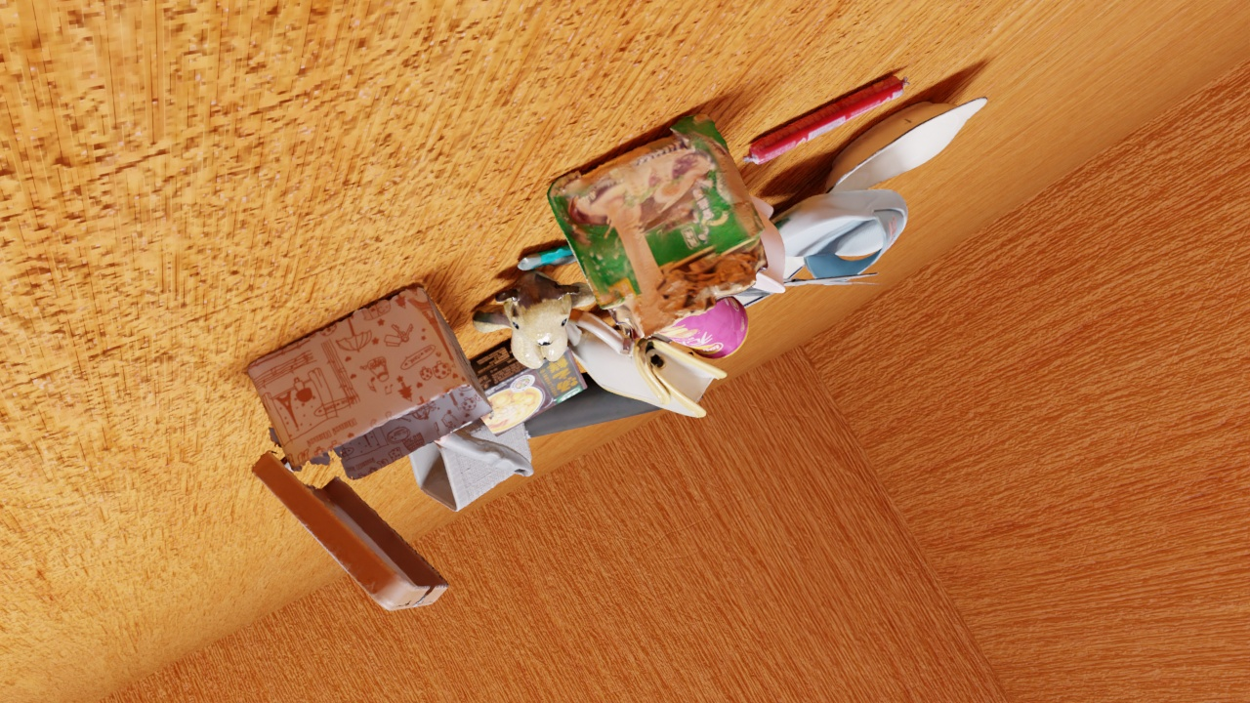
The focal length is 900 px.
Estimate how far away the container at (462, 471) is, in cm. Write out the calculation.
Endpoints: (419, 488), (529, 436)
Real size ≈ 13.9 cm
Size in pixels = √((529 − 419)² + (488 − 436)²) = 122 px
Depth = focal length × real size / size in pixels = 900 × 13.9 / 122 = 102.5 cm
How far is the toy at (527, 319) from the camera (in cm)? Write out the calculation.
Endpoints: (583, 283), (521, 364)
Real size ≈ 8.5 cm
Size in pixels = √((583 − 521)² + (364 − 283)²) = 102 px
Depth = focal length × real size / size in pixels = 900 × 8.5 / 102 = 75.0 cm
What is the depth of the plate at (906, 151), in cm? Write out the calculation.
Endpoints: (827, 180), (988, 99)
Real size ≈ 17.9 cm
Size in pixels = √((988 − 827)² + (180 − 99)²) = 180 px
Depth = focal length × real size / size in pixels = 900 × 17.9 / 180 = 89.5 cm
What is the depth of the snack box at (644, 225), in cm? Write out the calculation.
Endpoints: (581, 268), (746, 188)
Real size ≈ 12.5 cm
Size in pixels = √((746 − 581)² + (268 − 188)²) = 183 px
Depth = focal length × real size / size in pixels = 900 × 12.5 / 183 = 61.5 cm
